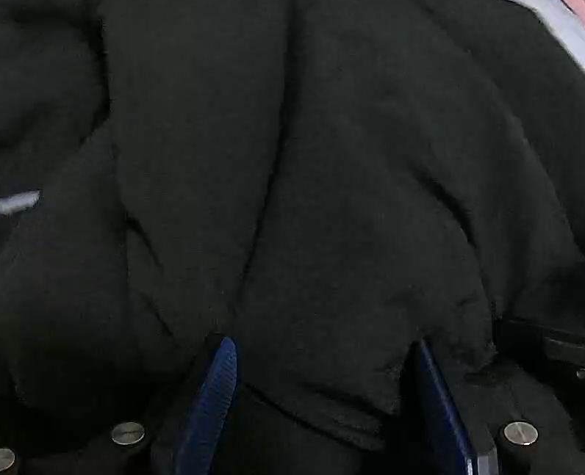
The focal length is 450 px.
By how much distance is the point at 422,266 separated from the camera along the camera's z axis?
0.134 m

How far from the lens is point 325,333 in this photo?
124mm

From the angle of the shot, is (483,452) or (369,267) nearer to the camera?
(483,452)

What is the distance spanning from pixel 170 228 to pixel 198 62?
0.059m

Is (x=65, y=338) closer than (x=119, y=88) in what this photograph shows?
Yes

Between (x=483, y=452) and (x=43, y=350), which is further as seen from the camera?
(x=43, y=350)

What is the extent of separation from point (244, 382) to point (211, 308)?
2.2 cm

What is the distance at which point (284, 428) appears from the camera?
11.7 cm

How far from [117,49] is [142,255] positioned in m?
0.076

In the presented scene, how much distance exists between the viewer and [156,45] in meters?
0.146

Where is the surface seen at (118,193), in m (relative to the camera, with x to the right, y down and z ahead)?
(-0.055, -0.013, 0.135)

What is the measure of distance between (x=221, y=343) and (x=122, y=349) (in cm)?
3.0

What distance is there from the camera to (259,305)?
126mm

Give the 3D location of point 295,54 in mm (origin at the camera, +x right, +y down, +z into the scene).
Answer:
(0, -67, 157)

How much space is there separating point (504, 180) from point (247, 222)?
0.091 m

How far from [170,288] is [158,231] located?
1.7cm

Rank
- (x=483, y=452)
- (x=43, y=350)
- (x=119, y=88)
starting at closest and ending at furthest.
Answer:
(x=483, y=452), (x=43, y=350), (x=119, y=88)

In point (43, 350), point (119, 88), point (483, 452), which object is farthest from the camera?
point (119, 88)

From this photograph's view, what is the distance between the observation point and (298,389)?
0.119 metres

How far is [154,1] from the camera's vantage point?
0.153 metres

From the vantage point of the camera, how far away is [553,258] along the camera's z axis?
5.53 inches

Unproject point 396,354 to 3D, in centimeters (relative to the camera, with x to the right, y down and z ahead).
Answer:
(2.9, 3.3, 12.2)

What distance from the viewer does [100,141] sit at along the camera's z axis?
0.458 ft
